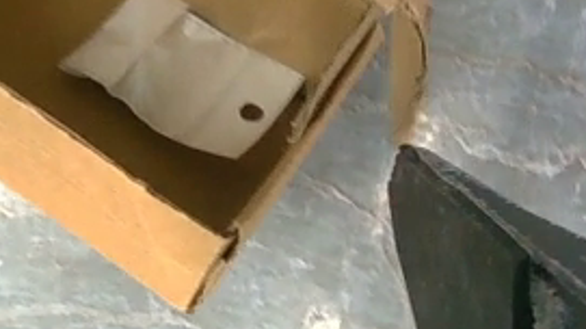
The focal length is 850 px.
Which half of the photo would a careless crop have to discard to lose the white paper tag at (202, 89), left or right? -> left
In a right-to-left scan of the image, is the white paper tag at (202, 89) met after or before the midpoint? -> after
